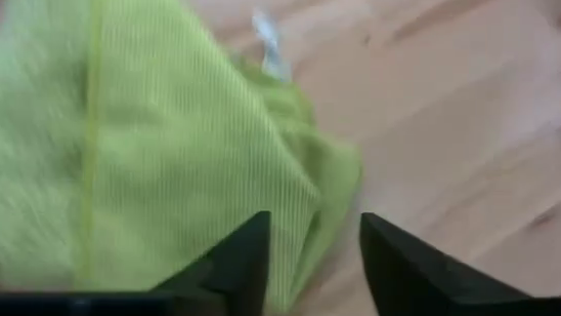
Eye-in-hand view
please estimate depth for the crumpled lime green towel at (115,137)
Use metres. Approx. 0.148 m.
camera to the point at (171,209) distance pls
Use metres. Approx. 0.149 m.
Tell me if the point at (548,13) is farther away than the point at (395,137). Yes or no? Yes.
